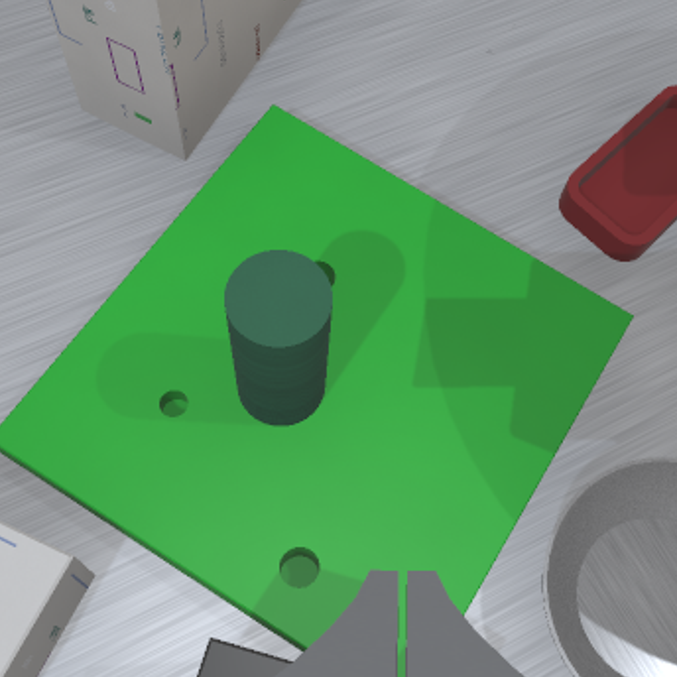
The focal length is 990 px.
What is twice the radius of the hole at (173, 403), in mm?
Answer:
Approx. 9 mm.
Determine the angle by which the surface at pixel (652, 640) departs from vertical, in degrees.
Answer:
Approx. 90°.
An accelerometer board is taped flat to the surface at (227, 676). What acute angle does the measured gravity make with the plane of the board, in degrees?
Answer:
Approx. 90°.
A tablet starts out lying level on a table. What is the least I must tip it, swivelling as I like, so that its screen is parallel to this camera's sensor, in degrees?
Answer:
Approx. 23°.
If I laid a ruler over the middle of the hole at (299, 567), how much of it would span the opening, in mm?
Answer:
Approx. 12 mm.
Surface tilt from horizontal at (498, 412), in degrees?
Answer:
Approx. 0°.
